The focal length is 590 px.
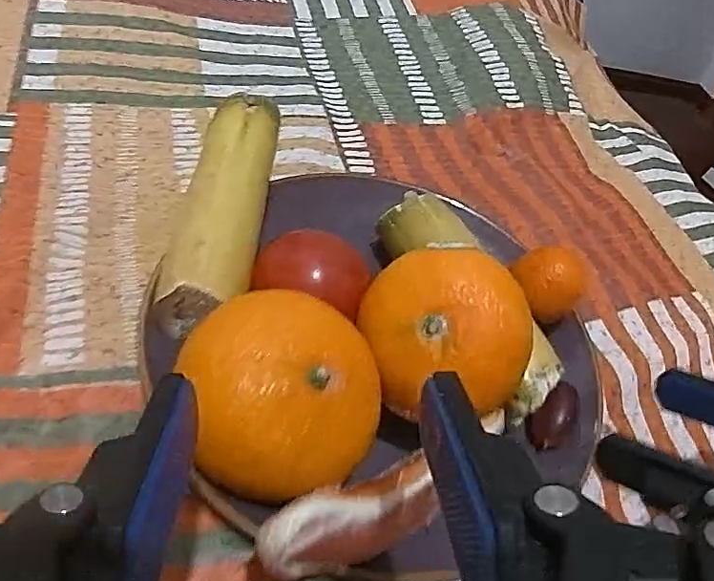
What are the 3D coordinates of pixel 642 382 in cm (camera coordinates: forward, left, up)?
(27.1, -14.5, -4.9)

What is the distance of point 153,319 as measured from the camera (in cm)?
20.7

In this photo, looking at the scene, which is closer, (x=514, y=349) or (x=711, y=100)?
(x=514, y=349)

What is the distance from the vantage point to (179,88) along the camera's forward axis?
1.132 feet

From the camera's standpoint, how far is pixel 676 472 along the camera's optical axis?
158mm

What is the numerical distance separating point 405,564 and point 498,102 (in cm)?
32.6

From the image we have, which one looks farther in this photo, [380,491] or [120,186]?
[120,186]

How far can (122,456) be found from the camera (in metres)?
0.084

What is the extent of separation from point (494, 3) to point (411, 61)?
0.361 ft

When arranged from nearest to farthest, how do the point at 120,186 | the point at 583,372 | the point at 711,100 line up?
the point at 583,372 < the point at 120,186 < the point at 711,100

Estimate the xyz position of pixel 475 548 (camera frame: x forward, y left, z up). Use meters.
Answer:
(0.076, -0.017, -0.036)

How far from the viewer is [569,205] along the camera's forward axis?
1.140 feet

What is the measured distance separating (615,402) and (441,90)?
0.844 ft

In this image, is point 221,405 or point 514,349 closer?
point 221,405

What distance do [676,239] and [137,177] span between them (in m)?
0.339

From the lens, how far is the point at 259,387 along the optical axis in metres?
0.158

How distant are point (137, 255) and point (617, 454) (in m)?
0.212

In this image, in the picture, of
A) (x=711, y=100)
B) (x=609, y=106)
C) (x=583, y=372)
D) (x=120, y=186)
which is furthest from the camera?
(x=711, y=100)

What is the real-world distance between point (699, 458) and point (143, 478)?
10.87 inches

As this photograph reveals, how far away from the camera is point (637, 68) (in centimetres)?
177.9

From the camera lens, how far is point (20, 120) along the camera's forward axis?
281 millimetres

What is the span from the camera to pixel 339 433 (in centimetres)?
16.5

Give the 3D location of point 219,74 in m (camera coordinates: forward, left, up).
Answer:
(0.365, 0.091, 0.144)
